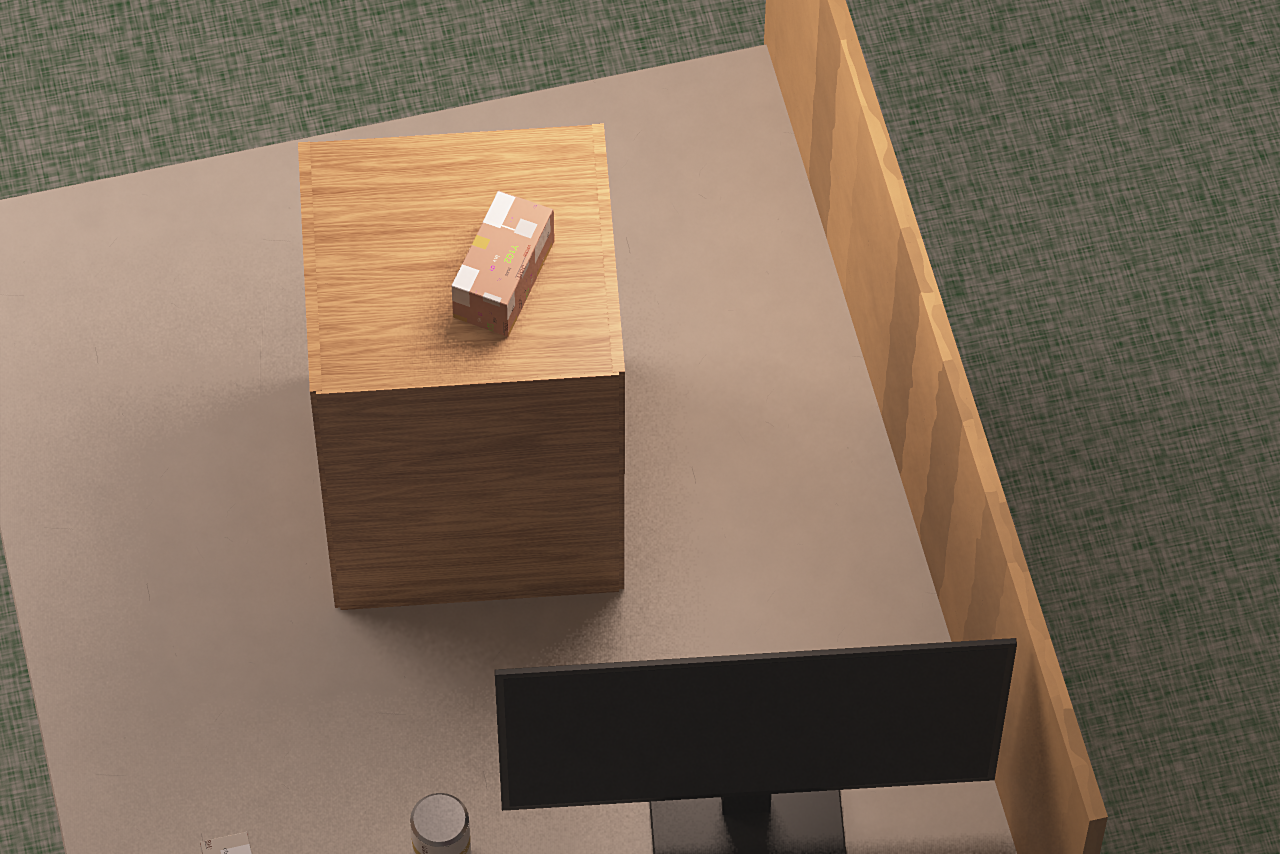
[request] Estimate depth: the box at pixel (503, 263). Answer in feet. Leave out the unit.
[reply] 16.6
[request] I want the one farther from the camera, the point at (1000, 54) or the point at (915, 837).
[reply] point at (1000, 54)
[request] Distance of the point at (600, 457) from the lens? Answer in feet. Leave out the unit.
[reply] 17.2
